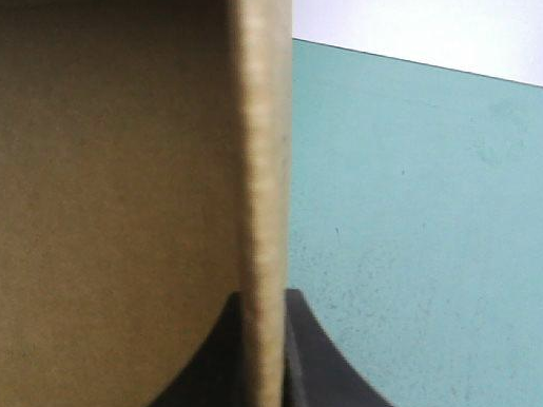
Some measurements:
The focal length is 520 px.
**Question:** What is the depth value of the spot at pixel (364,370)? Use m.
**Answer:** 0.410

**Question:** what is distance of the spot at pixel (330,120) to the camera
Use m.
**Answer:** 0.526

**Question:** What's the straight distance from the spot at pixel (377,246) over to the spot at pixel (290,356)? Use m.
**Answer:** 0.381

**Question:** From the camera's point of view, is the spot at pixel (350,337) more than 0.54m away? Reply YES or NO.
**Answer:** NO

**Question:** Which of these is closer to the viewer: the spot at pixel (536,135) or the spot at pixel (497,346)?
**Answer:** spot at pixel (497,346)

